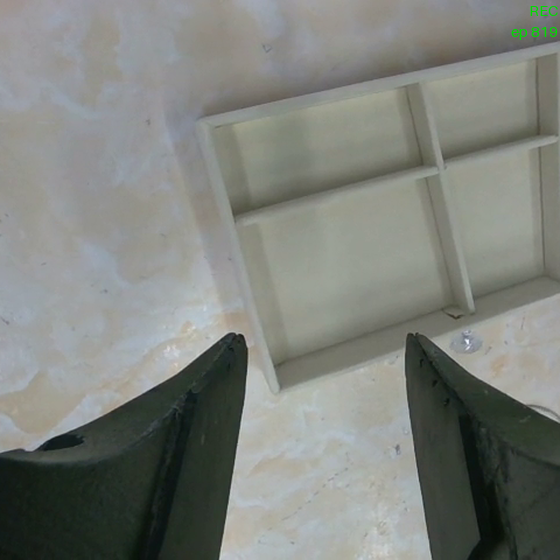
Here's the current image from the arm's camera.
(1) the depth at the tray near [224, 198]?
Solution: roughly 21.7 centimeters
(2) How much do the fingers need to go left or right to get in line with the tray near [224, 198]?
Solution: left: 4.3 centimeters
